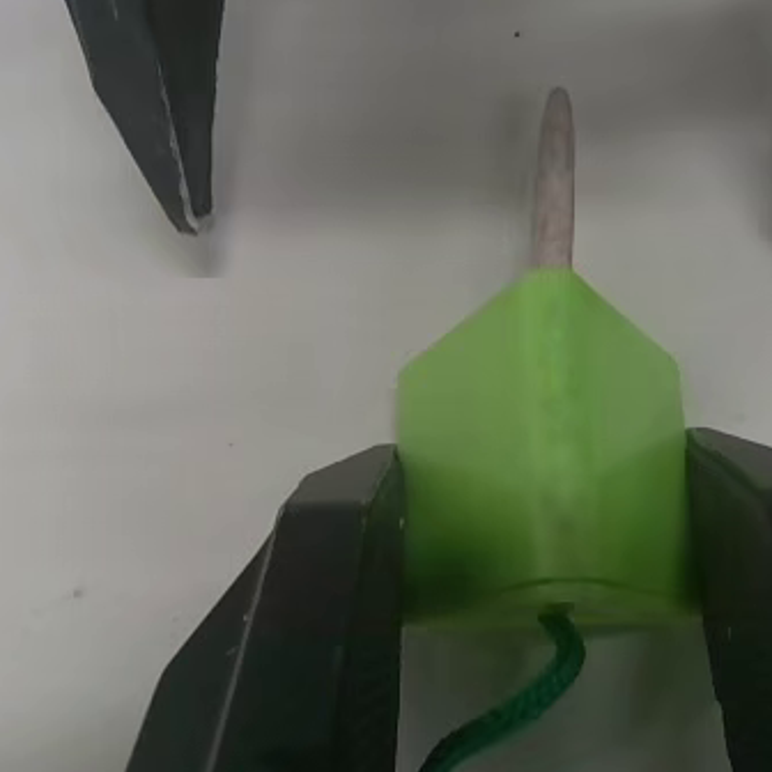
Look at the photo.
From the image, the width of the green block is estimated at 0.03 m.
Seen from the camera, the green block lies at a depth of 0.08 m.
